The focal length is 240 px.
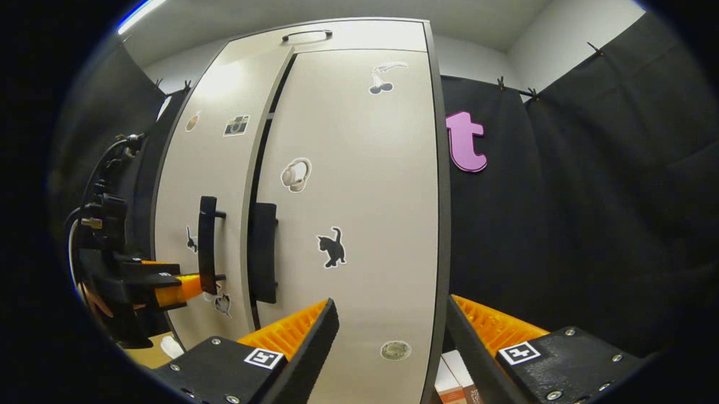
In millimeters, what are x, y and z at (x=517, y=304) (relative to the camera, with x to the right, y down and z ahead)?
(588, 467, 646)

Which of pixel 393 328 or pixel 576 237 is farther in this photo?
pixel 576 237

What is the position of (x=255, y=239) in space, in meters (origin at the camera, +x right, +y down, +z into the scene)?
(-0.134, 0.055, 0.267)

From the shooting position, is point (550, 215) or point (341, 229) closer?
point (341, 229)

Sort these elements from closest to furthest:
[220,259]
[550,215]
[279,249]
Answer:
[220,259] → [279,249] → [550,215]

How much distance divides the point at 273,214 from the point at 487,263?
762mm

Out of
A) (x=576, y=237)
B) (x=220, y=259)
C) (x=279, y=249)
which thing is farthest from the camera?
(x=576, y=237)

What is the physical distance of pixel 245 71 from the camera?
32.9cm

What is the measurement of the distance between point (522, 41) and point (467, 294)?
247.6 cm

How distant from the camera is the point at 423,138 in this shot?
0.316m

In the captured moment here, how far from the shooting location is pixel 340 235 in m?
0.300

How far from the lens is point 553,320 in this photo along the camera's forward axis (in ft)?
1.722

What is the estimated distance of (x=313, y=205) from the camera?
307 millimetres

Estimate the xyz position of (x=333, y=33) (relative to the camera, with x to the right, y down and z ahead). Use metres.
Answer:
(-0.074, -0.421, 0.375)

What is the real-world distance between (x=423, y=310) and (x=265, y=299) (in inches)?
8.46

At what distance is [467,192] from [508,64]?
6.117 ft

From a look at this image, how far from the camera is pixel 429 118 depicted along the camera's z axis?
0.321m

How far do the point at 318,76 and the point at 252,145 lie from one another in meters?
0.187

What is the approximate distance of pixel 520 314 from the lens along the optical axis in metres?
0.630

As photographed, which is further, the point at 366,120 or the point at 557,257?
the point at 557,257

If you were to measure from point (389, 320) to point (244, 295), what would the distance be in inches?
7.82

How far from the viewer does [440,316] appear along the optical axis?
0.909ft

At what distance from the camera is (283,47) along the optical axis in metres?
0.375
